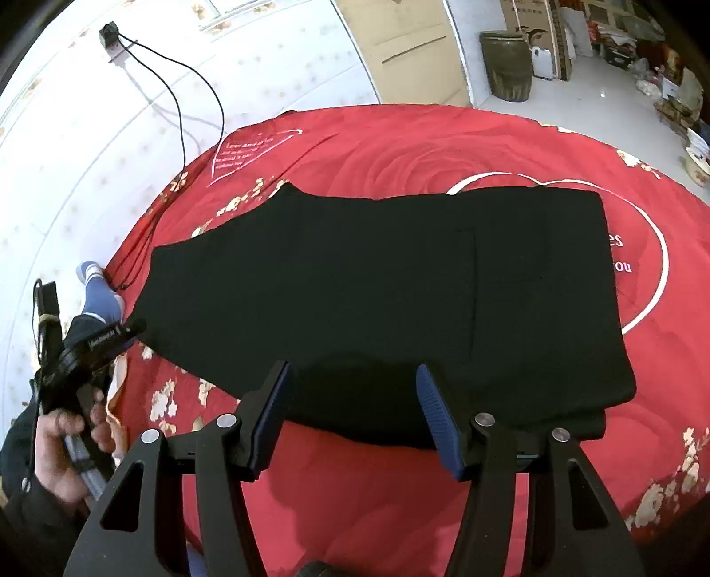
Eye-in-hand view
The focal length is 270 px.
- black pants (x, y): (381, 284)
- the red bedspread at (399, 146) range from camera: 288 mm
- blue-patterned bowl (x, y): no blue-patterned bowl in view
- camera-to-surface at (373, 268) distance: 207 mm
